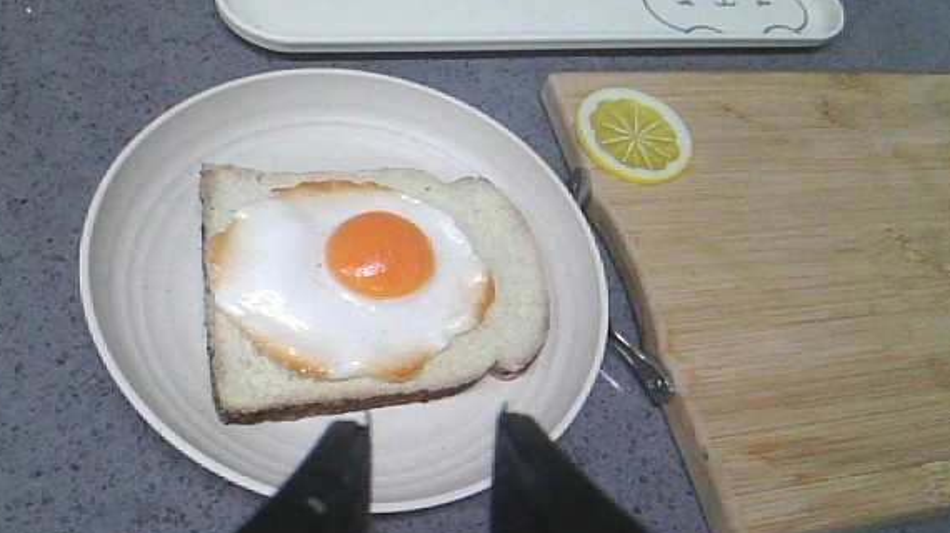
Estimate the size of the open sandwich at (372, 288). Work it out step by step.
Physical size ≈ 13.3 cm
Edge pixels: (206, 295), (546, 281)
Apparent size = √((546 − 206)² + (295 − 281)²) = 340 px
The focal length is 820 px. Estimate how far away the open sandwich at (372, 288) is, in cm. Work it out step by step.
Distance from the camera = focal length × physical size ÷ apparent size = 820 × 13.3 ÷ 340 = 32.1 cm
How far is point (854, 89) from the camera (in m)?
0.457
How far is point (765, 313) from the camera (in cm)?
35.5
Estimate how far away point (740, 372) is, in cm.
33.5
